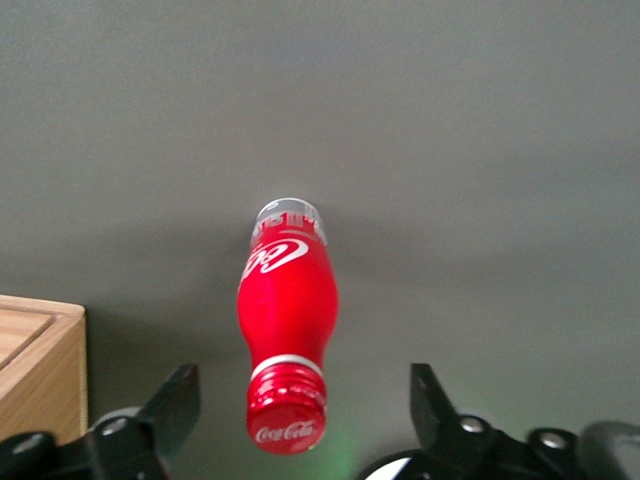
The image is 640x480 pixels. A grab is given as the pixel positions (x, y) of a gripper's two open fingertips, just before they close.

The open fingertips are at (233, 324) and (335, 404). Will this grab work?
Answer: Yes

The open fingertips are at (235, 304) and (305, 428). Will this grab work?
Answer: Yes

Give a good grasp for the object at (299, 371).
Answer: [[221, 346], [352, 345]]

